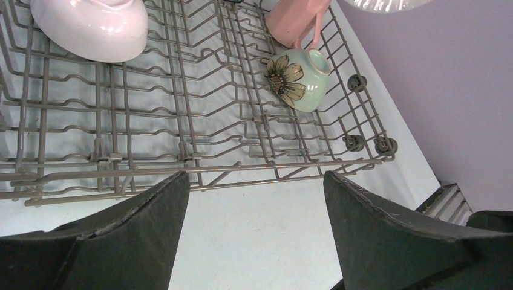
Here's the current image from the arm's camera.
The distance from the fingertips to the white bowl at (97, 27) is 23 cm.
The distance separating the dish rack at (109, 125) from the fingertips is 20 cm.
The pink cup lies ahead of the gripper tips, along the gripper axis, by 38 cm.
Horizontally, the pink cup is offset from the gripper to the right.
